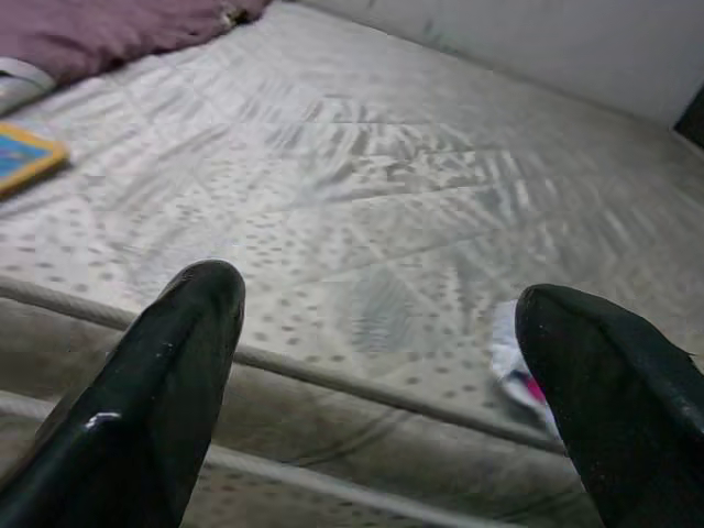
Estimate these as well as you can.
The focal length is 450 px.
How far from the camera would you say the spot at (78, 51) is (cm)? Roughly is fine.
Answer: 52
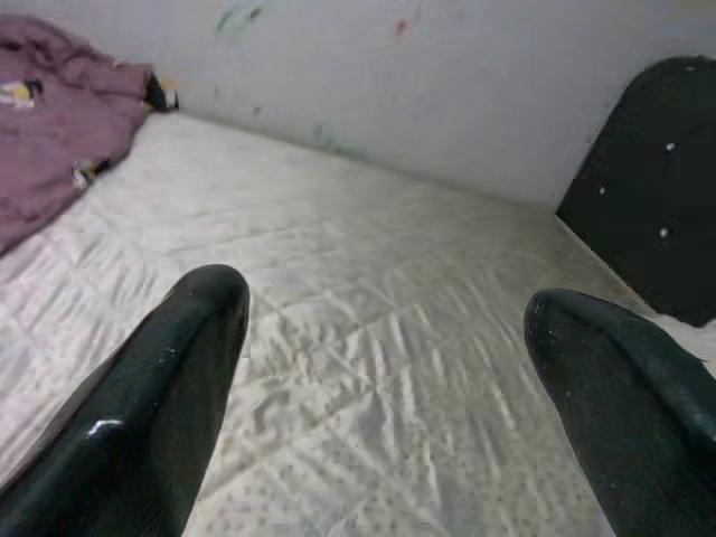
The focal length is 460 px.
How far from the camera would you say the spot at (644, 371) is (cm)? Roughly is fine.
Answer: 7
